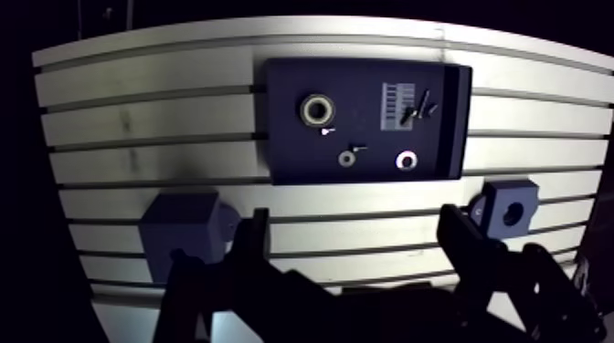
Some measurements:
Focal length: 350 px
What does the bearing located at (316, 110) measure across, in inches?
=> 1.4 in
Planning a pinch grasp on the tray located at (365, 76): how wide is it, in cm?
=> 13.2 cm
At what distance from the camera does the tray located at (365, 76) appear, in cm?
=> 33.9 cm
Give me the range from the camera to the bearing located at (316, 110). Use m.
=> 0.348 m
